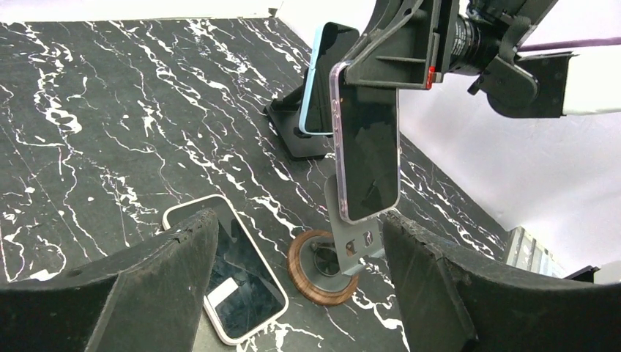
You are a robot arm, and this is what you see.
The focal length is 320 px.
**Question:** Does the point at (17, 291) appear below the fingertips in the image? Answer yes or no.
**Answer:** yes

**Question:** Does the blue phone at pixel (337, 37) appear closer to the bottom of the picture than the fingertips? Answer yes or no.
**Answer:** no

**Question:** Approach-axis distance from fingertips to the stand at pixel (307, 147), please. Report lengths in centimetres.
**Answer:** around 27.6 cm

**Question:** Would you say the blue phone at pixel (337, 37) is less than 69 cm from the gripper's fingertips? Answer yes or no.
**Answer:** yes

